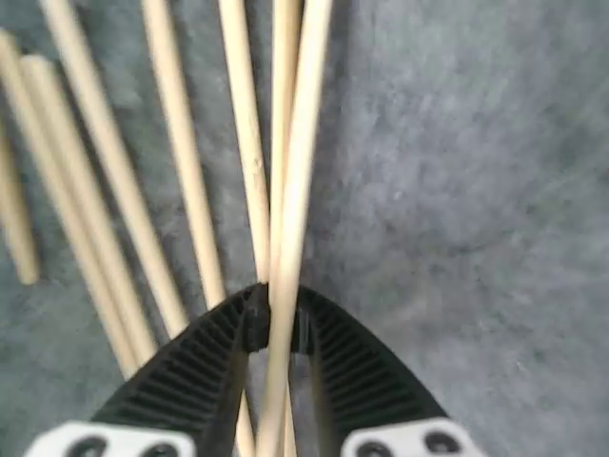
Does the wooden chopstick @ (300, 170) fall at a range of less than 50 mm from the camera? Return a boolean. False
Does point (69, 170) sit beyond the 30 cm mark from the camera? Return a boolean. False
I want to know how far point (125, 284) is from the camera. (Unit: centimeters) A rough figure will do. 13 cm
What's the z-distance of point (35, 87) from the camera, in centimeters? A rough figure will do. 11 cm
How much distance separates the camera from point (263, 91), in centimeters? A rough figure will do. 11 cm
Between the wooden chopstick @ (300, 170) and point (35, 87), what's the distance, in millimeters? 74 mm
